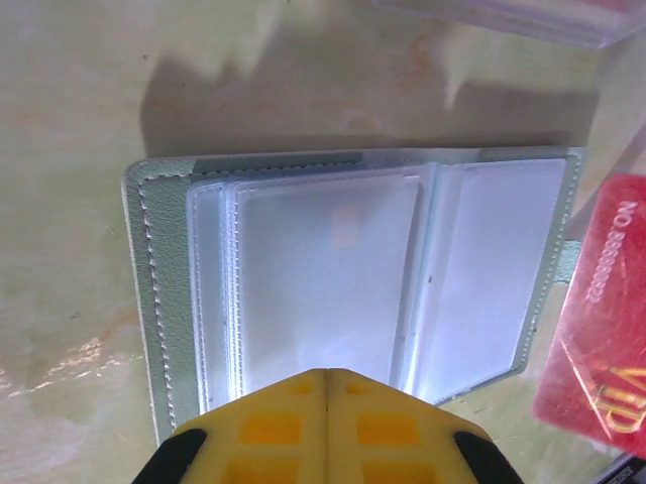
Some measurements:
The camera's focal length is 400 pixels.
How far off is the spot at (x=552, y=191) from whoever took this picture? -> around 144 mm
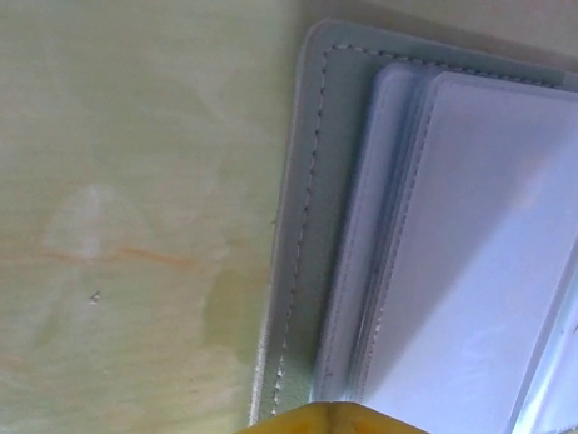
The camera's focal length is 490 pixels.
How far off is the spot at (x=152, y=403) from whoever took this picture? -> around 89 mm
